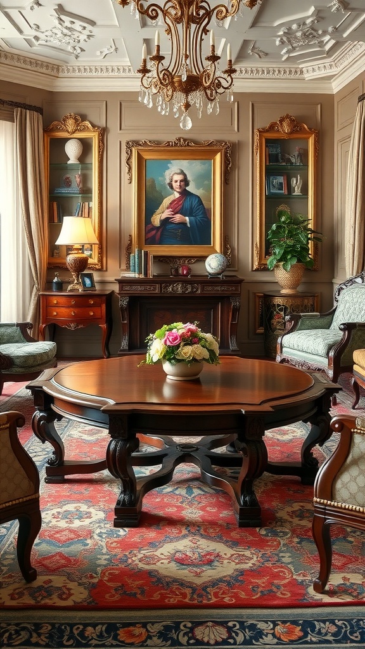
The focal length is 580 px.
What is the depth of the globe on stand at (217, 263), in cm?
637.5
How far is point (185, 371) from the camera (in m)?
2.967
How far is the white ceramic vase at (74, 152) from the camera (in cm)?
651.2
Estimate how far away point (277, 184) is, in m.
6.680
